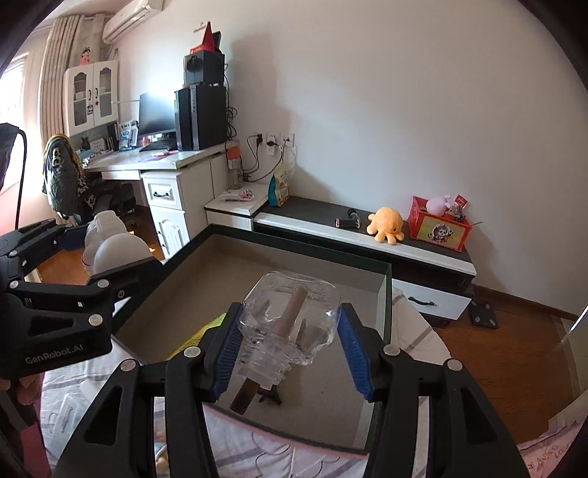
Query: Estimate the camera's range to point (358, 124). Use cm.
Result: approximately 103.8 centimetres
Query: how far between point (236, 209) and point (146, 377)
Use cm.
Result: approximately 113.2 centimetres
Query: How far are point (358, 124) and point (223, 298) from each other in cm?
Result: approximately 114.7 centimetres
